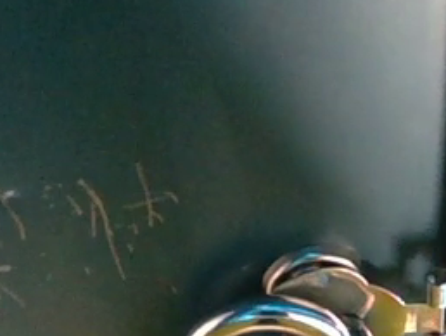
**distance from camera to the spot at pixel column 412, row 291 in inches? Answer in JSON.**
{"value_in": 3.1}

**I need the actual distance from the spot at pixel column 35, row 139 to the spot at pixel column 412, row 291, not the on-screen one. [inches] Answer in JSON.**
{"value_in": 1.8}

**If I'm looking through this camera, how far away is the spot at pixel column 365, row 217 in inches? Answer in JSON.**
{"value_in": 2.8}

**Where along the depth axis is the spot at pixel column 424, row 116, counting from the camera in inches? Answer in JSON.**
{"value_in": 2.5}

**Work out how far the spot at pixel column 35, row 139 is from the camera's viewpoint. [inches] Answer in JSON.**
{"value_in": 2.6}

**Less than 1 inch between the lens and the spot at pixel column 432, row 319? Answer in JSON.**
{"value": false}

